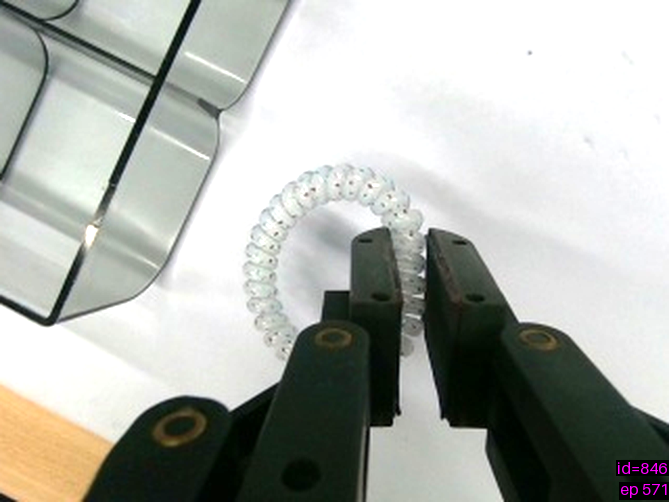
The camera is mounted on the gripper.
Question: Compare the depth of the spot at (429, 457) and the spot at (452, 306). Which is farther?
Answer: the spot at (429, 457)

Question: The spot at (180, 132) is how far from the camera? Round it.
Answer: about 0.15 m

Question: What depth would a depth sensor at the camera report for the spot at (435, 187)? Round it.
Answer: about 0.14 m

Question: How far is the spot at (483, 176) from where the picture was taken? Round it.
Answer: about 0.13 m

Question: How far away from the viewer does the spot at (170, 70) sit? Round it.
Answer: about 0.14 m

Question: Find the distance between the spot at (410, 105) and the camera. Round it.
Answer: about 0.14 m

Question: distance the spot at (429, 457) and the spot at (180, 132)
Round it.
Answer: about 0.13 m

